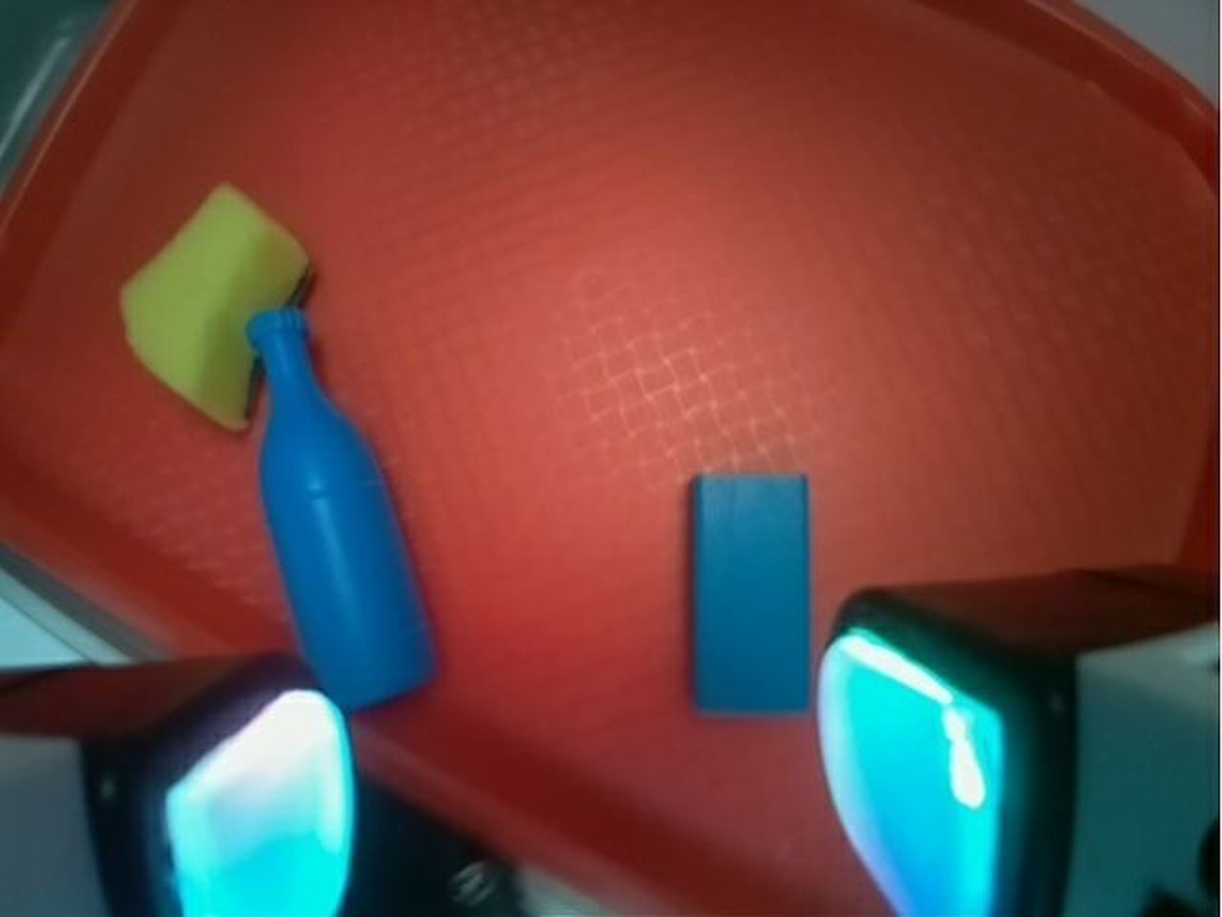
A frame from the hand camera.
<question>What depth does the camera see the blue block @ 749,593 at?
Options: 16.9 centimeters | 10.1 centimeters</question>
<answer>16.9 centimeters</answer>
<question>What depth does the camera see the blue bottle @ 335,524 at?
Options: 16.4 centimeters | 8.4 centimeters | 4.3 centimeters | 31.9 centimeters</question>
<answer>16.4 centimeters</answer>
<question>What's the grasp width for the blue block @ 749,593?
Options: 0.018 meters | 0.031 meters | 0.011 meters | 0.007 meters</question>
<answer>0.031 meters</answer>
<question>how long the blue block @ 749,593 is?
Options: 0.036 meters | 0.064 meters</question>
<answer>0.064 meters</answer>
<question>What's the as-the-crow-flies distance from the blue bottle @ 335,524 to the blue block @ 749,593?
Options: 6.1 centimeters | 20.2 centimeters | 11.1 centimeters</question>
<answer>11.1 centimeters</answer>
